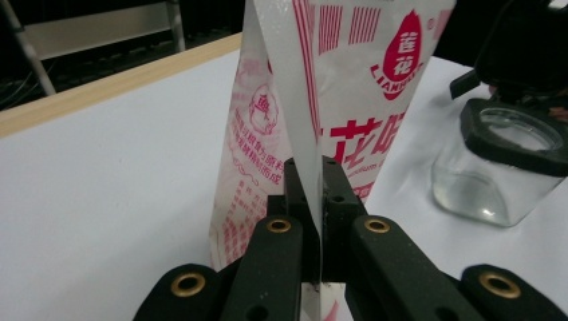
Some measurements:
(1) If I'm looking through this camera, how far away is the jar at (x=500, y=166)?
[1] 21 cm
[2] 11 cm
[3] 5 cm
Solution: 1
(2) If I'm looking through this camera, how far away is the surface at (x=462, y=236)?
[1] 3 cm
[2] 25 cm
[3] 13 cm
[4] 6 cm
Solution: 2
(3) If I'm looking through this camera, how far away is the surface at (x=501, y=15)?
[1] 2 cm
[2] 11 cm
[3] 24 cm
[4] 5 cm
Solution: 3
(4) If I'm looking through this camera, how far away is the surface at (x=490, y=64)?
[1] 25 cm
[2] 15 cm
Solution: 1
(5) If I'm looking through this camera, how far away is the surface at (x=18, y=154)?
[1] 6 cm
[2] 13 cm
[3] 28 cm
Solution: 3
(6) If I'm looking through this camera, how far away is the surface at (x=102, y=38)?
[1] 159 cm
[2] 232 cm
Solution: 1
(7) I want to know how far the surface at (x=501, y=15) is from the jar at (x=500, y=166).
[1] 9 cm
[2] 13 cm
Solution: 2
(8) Tell me which of the surface at (x=446, y=76) and the surface at (x=450, y=111) is more distant from the lens.
[1] the surface at (x=446, y=76)
[2] the surface at (x=450, y=111)
Solution: 1
